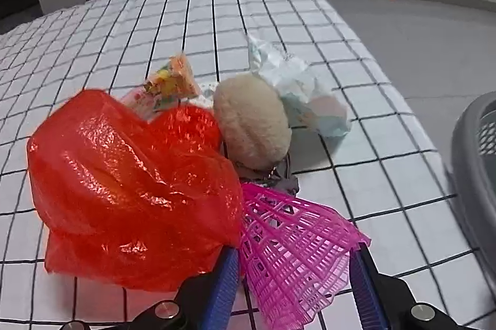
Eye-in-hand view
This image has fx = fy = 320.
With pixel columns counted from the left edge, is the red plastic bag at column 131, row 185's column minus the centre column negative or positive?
negative
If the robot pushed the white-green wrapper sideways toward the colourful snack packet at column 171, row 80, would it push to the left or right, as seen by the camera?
left
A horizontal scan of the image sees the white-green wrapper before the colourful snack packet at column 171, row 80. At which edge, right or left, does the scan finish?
left
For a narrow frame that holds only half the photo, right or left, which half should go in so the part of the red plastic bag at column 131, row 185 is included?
left
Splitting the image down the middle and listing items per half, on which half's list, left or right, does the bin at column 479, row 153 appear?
right
